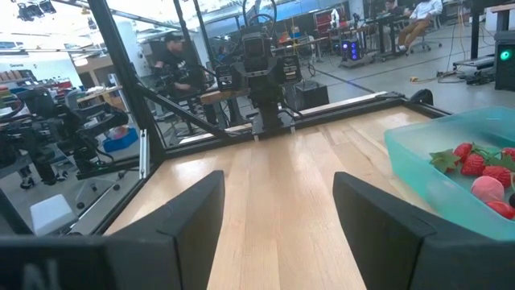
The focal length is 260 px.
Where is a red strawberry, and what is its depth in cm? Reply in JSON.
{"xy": [472, 167], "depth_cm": 36.6}
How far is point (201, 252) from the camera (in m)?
0.077
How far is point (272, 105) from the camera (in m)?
0.740
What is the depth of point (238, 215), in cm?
43.5
